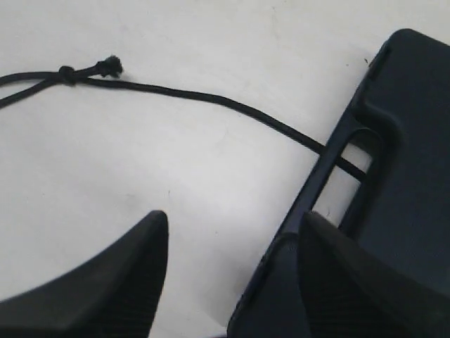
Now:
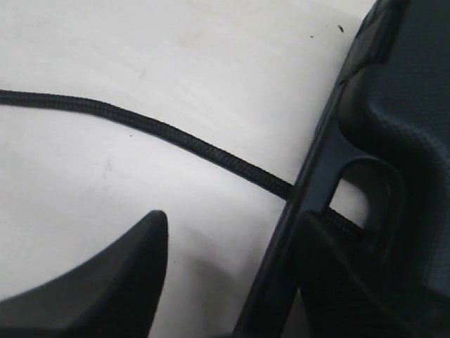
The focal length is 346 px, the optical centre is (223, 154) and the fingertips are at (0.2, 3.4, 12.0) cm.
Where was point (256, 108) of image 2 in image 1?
[309, 104]
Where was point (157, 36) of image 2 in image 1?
[255, 60]
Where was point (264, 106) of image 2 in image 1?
[313, 103]
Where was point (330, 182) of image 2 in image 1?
[342, 143]
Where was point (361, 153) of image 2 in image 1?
[362, 126]
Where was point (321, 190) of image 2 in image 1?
[336, 148]
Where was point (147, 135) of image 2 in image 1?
[248, 116]
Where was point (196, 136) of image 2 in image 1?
[274, 118]
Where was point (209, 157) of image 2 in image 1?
[281, 129]
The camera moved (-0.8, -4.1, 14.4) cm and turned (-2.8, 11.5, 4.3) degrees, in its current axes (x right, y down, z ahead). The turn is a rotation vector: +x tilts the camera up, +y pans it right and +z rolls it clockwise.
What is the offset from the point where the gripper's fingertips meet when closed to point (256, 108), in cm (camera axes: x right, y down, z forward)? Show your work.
In image 1: (309, 104)
Lens distortion: small
Without the rotation = (309, 104) rotated by (2.8, -11.5, -4.3) degrees = (234, 85)
Disparity in y = 85 - 108 = -23 px
Pixels from centre = 85 - 154 = -69 px
Depth = (focal length · move down - pixels from centre · move ahead) / disparity = (346 · (-4.1) - (-69) · 14.4) / (-23) = (-1418.6 - (-993.6)) / (-23) = -425 / (-23) = 18.5 cm
Right of the camera = (x - centre x) · depth / focal length = (256 - 223) · 18.5 / 346 = 1.8 cm
Down from the camera = (y - centre y) · depth / focal length = (108 - 154) · 18.5 / 346 = -2.5 cm
From the fingertips = (right, down, depth) - fingertips = (1.8, -2.5, 18.5) - (0.2, 3.4, 12.0) = (1.6, -5.9, 6.5) cm
Between the fingers? no
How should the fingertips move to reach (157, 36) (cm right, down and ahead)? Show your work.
In image 1: (255, 60)
Lens distortion: small, but the parallax is too slight for a reliable depth
Depth ≈ 18.4 cm
Right of the camera = (x - centre x) · depth / focal length = (157 - 223) · 18.4 / 346 = -3.5 cm
Down from the camera = (y - centre y) · depth / focal length = (36 - 154) · 18.4 / 346 = -6.3 cm
From the fingertips = (right, down, depth) - fingertips = (-3.5, -6.3, 18.4) - (0.2, 3.4, 12.0) = (-3.7, -9.7, 6.4) cm
Between the fingers? no
